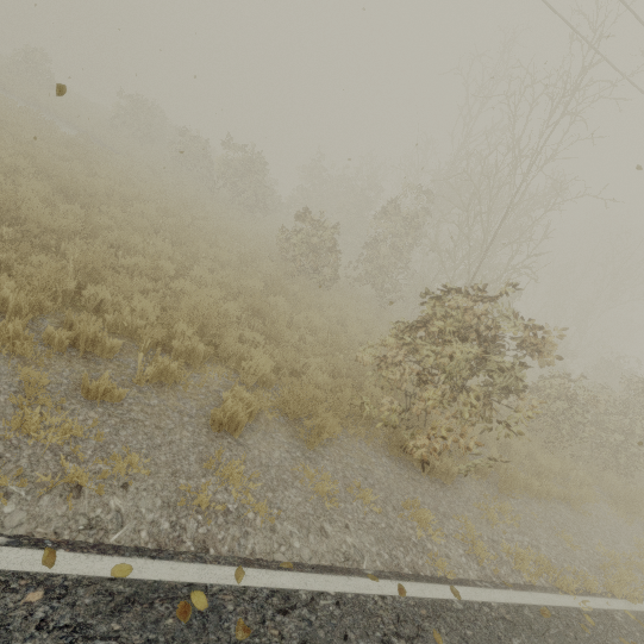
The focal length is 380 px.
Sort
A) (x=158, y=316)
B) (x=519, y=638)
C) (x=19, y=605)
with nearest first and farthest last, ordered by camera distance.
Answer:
(x=19, y=605)
(x=519, y=638)
(x=158, y=316)

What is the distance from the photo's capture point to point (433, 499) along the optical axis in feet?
19.3

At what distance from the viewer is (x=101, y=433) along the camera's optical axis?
150 inches

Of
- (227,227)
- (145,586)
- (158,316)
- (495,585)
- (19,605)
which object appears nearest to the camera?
(19,605)

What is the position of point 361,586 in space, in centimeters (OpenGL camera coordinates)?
(38, -257, -363)

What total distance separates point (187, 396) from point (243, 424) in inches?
37.4

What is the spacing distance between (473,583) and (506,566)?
113 centimetres

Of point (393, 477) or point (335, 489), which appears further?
point (393, 477)

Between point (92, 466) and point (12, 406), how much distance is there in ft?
3.34

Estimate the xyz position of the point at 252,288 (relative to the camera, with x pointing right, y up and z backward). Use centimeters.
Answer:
(-179, 86, -1000)

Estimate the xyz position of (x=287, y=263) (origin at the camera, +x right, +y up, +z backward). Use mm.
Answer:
(-1244, 2111, -13943)

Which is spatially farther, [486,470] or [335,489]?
[486,470]

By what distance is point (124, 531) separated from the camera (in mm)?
3142

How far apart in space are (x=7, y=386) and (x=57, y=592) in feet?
7.71

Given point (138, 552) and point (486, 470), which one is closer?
point (138, 552)

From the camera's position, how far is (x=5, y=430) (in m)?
3.48

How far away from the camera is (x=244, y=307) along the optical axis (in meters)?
8.59

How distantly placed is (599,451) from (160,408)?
12.8m

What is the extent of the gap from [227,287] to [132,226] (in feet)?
11.1

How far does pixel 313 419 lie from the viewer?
18.4ft

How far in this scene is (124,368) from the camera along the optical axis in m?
5.06

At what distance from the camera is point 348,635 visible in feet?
10.2

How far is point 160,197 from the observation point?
556 inches
